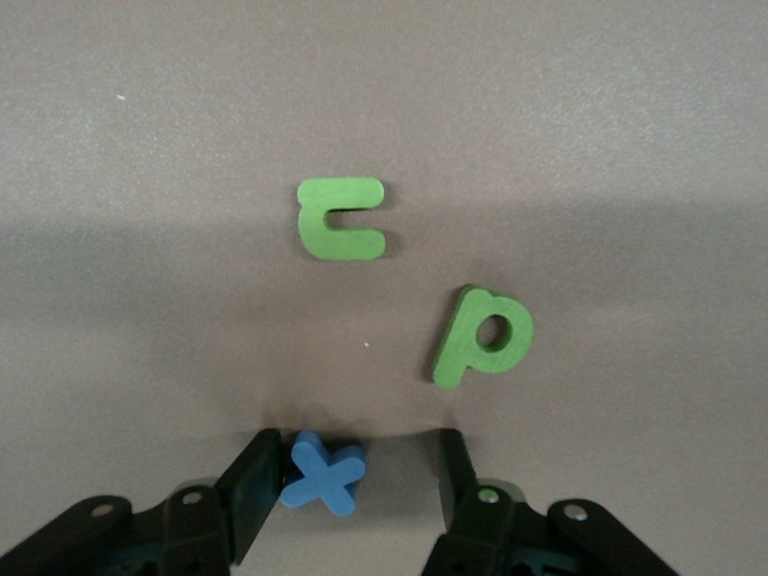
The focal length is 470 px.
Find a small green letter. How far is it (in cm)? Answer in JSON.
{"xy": [462, 353], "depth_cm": 13.7}
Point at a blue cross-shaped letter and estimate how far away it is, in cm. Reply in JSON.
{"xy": [331, 474], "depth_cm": 14.5}
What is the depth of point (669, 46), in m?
0.126
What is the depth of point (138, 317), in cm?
14.1
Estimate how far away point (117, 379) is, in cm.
14.5
